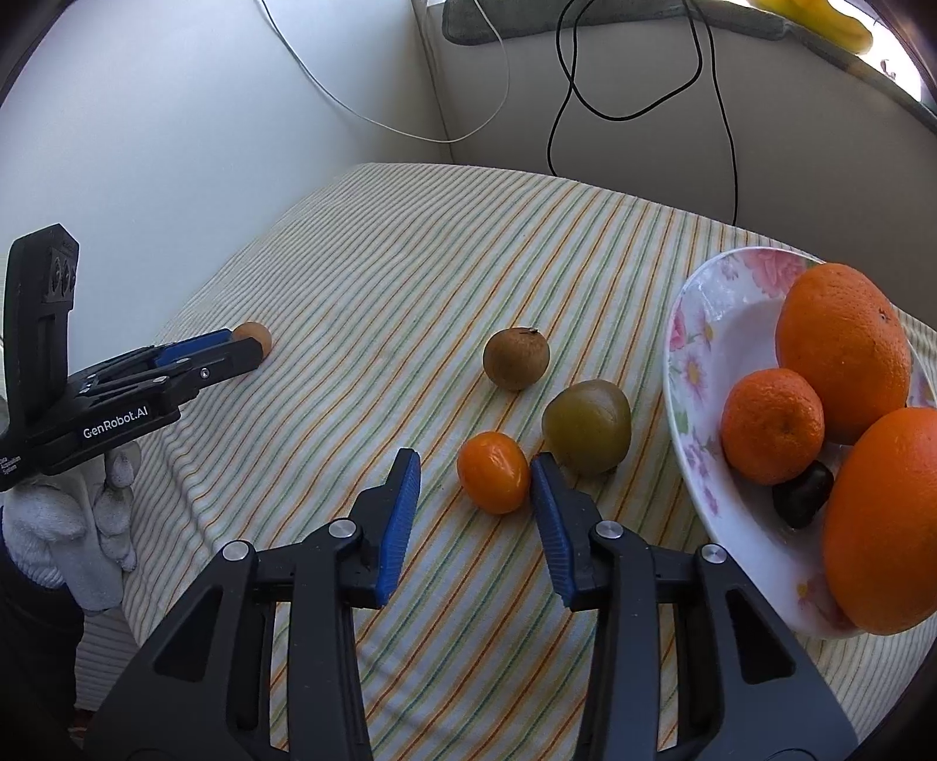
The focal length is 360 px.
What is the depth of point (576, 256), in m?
0.194
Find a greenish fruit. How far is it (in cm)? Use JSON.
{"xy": [587, 425], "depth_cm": 10.8}
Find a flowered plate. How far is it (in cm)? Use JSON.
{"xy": [686, 328], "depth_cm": 11.6}
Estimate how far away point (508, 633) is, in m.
0.092
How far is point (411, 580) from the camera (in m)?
0.109
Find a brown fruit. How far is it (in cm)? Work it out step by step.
Position in the image: (517, 359)
Endpoints: (482, 360), (550, 360)
Span in pixels = 550 - 482 = 68 px
Real span ≈ 2.7 cm
Distance from the camera = focal length * real span / span in pixels = 360 * 2.7 / 68 = 14.3 cm
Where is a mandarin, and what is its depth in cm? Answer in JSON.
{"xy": [772, 425], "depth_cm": 7.8}
